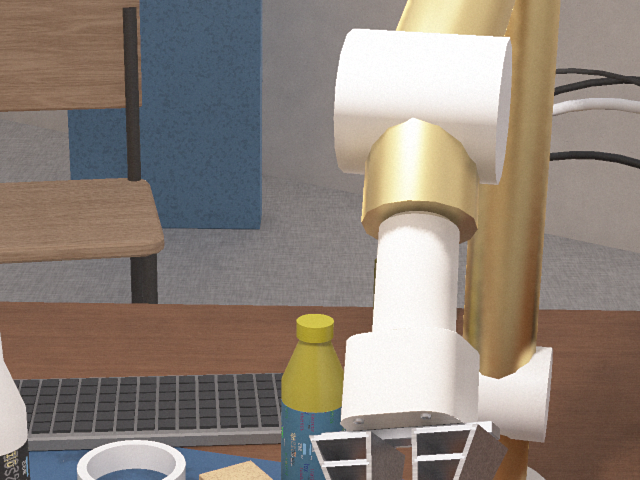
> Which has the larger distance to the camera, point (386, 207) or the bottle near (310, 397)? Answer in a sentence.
Between the bottle near (310, 397) and point (386, 207), the one that lies farther from the camera is the bottle near (310, 397).
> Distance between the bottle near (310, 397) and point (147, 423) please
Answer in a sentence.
The bottle near (310, 397) and point (147, 423) sit about 9.0 in from each other.
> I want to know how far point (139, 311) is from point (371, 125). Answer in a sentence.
The distance of point (139, 311) from point (371, 125) is about 36.1 in.
